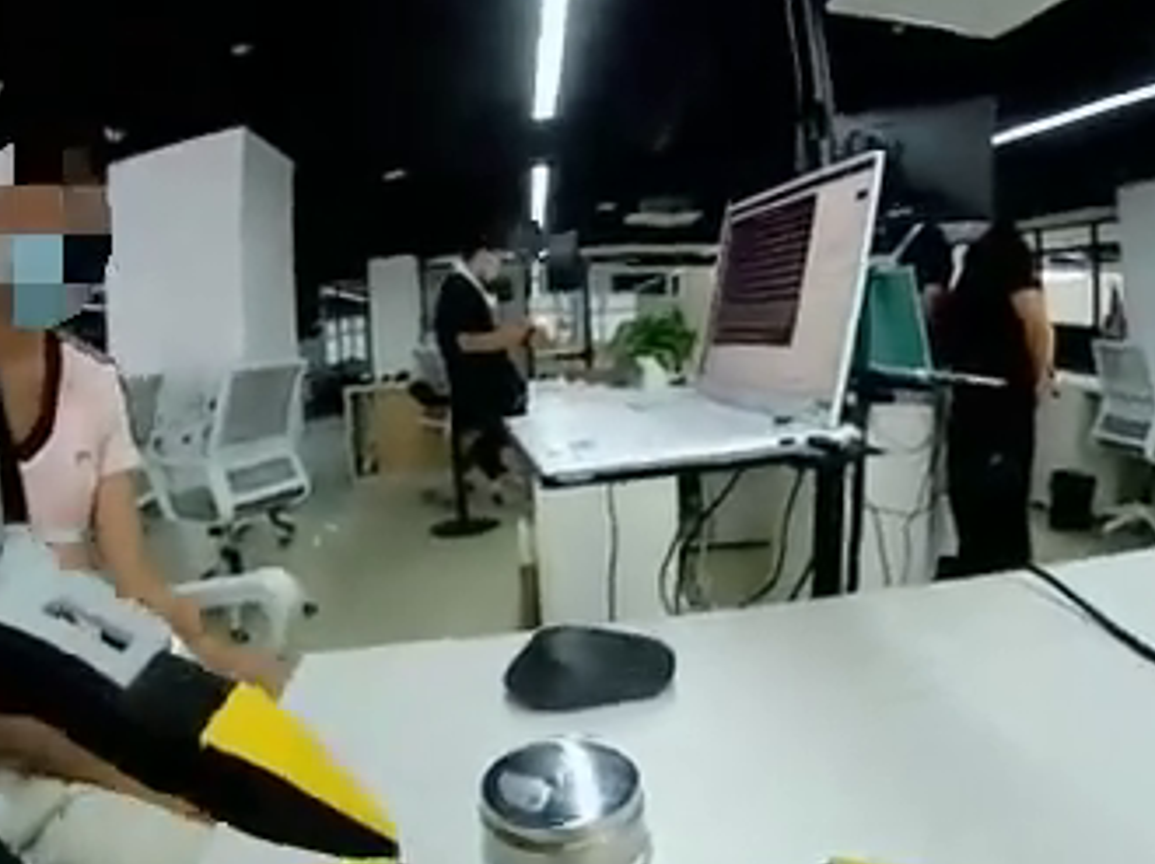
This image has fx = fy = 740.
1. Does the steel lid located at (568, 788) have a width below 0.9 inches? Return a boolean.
false
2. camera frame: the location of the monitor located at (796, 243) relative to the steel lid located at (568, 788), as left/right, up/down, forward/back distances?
7.6 inches right, 14.0 inches up and 18.9 inches forward
